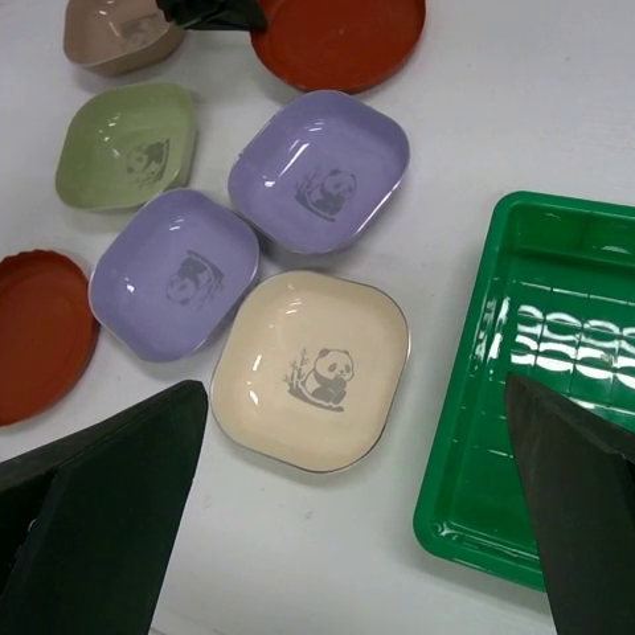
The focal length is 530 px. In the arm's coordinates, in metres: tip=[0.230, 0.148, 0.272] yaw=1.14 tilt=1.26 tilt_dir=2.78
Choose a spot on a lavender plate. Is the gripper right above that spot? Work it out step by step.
Lavender plate: pixel (322, 168)
Going straight down, the gripper lands at: (438, 464)
Gap right in the image ≈ -0.097 m
Gap up in the image ≈ 0.273 m
Image right, in the arm's axes = (cos(yaw), sin(yaw)) = (cos(1.14), sin(1.14)) = (0.418, 0.909)
Image up, in the arm's axes = (-sin(yaw), cos(yaw)) = (-0.909, 0.418)
Move = gap right × image right + gap up × image up = -0.097 × (0.418, 0.909) + 0.273 × (-0.909, 0.418) = (-0.289, 0.026) m
Goal = tip + move = (0.230, 0.148) + (-0.289, 0.026) = (-0.059, 0.174) m
Length of the move = √((-0.289)² + 0.026²) = 0.290 m
Lined up (within 0.02 m)? 0.290 ≥ 0.02, so no
